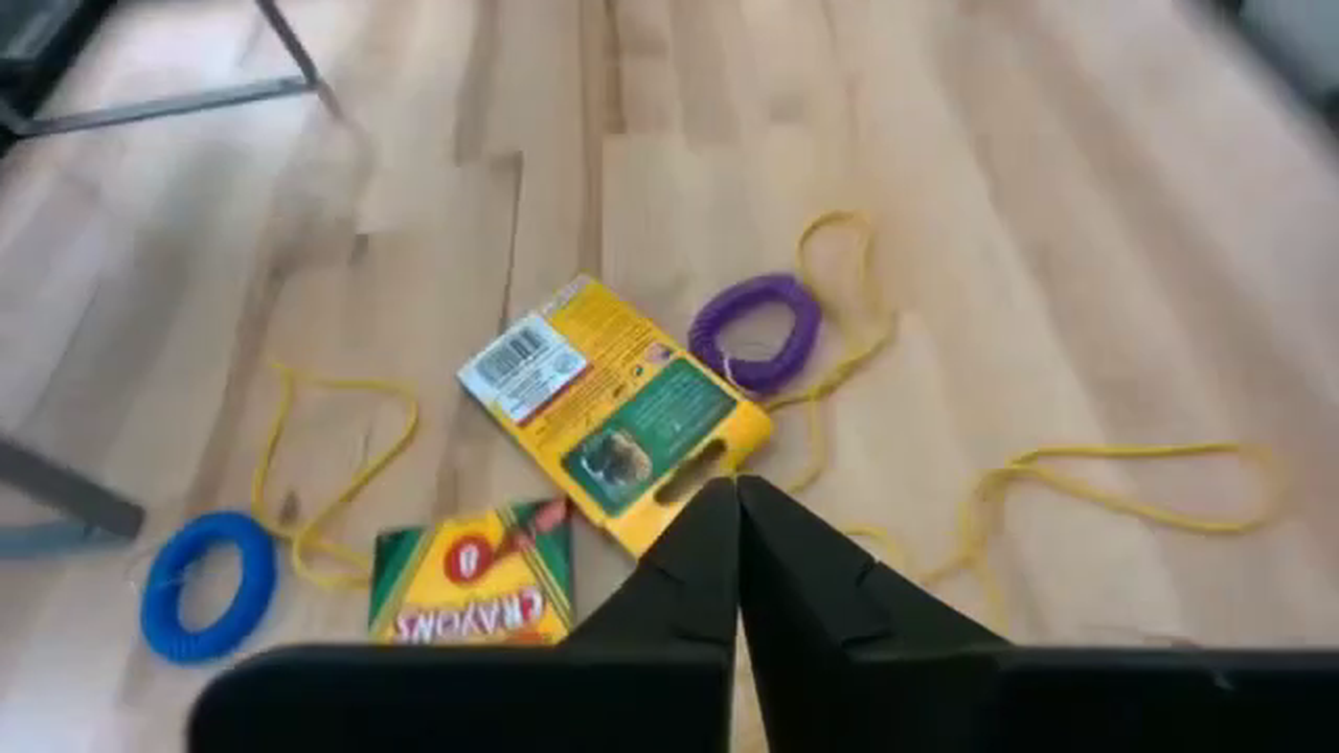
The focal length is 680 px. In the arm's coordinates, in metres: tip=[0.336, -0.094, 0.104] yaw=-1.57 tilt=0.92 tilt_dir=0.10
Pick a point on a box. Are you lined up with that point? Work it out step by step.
Box: at (618, 398)
Where the gripper would land if lowered vertically: (764, 652)
Offset right in the image ≈ -0.048 m
Offset up in the image ≈ 0.091 m
Image right, in the arm's axes = (cos(yaw), sin(yaw)) = (cos(-1.57), sin(-1.57)) = (0.001, -1.000)
Image up, in the arm's axes = (-sin(yaw), cos(yaw)) = (1.000, 0.001)
Move = offset right · image right + offset up · image up = -0.048 · (0.001, -1.000) + 0.091 · (1.000, 0.001) = (0.091, 0.048) m
Target = tip + move = (0.336, -0.094) + (0.091, 0.048) = (0.427, -0.046) m
Length of the move = √(0.091² + 0.048²) = 0.103 m
Lined up (within 0.02 m)? 0.103 ≥ 0.02, so no
